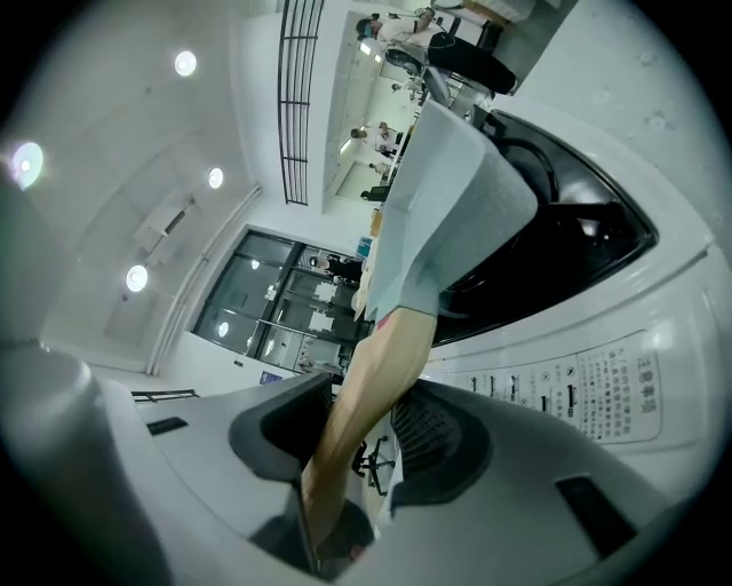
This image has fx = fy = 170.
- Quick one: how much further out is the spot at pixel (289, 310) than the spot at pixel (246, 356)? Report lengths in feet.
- 3.1 ft
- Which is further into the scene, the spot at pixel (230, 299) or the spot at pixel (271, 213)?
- The spot at pixel (271, 213)
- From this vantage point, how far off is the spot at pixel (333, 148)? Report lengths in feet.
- 13.0 ft
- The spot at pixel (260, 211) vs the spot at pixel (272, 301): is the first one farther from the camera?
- Yes
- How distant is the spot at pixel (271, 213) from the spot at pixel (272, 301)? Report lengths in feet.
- 10.1 ft
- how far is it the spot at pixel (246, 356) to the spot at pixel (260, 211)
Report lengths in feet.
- 15.2 ft
